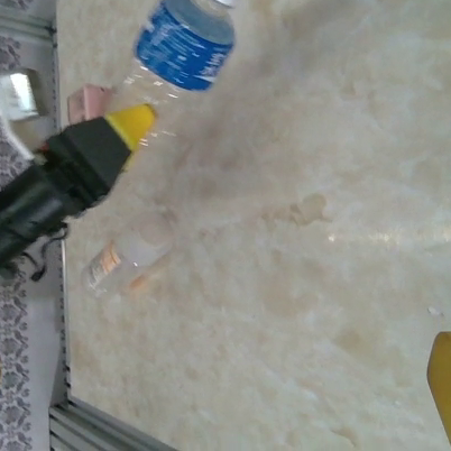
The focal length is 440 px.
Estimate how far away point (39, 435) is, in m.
0.799
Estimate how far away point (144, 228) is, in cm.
52.3
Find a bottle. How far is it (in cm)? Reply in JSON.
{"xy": [145, 241], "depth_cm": 51.7}
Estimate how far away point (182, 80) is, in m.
0.326
